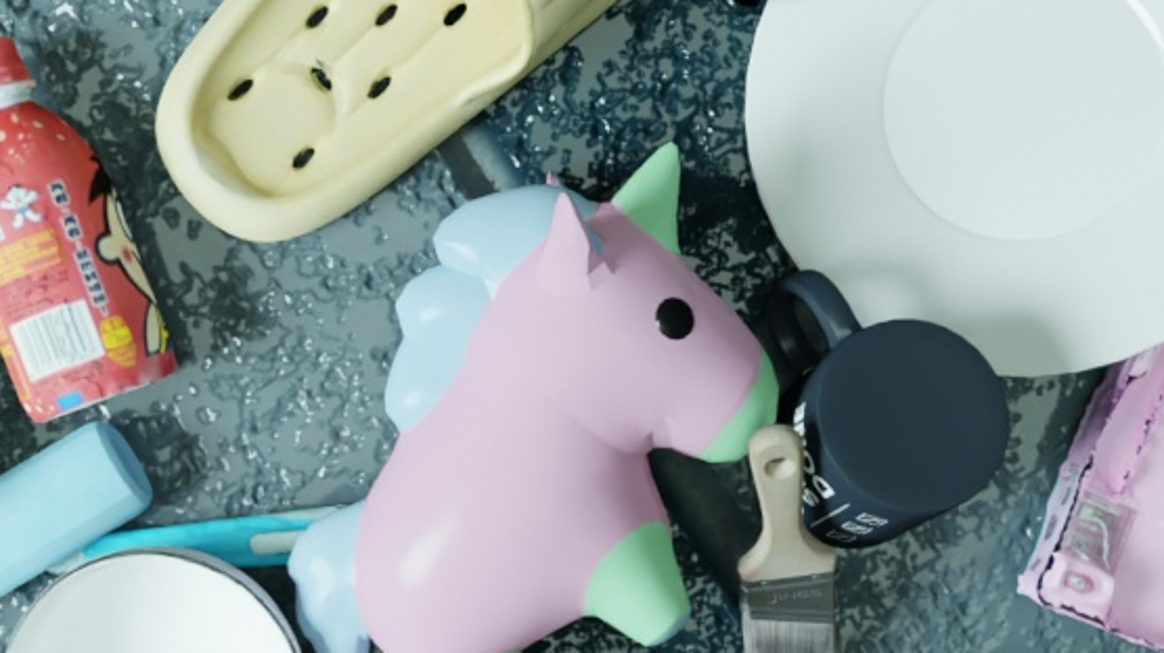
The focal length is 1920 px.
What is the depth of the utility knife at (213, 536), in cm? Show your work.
Opposite edges: (52, 568), (340, 508)
Physical span across the view ≈ 11.5 cm
Span in the image = √((340 - 52)² + (568 - 508)²) = 294 px
Distance from the camera = focal length · physical span / span in the image = 1920 · 11.5 / 294 = 75.1 cm
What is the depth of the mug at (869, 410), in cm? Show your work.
Opposite edges: (829, 279), (829, 546)
Physical span across the view ≈ 9.9 cm
Span in the image = 546 - 279 = 267 px
Distance from the camera = focal length · physical span / span in the image = 1920 · 9.9 / 267 = 71.2 cm
